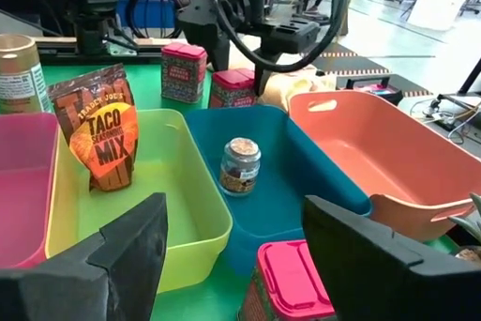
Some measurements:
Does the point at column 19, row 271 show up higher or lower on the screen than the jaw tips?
In the camera image, the point at column 19, row 271 appears lower than the jaw tips.
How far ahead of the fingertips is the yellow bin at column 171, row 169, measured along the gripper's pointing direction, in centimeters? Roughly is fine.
Close to 23 cm.
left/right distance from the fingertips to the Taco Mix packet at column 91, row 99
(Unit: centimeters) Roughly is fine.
Roughly 11 cm left.
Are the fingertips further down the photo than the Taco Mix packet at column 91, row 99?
Yes.
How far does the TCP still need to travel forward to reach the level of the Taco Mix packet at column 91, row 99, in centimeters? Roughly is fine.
The Taco Mix packet at column 91, row 99 is 16 cm ahead.
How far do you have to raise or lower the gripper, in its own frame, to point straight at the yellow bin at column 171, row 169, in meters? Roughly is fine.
Move 0.08 m down.
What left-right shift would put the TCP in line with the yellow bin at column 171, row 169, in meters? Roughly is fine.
Roughly 0.05 m left.
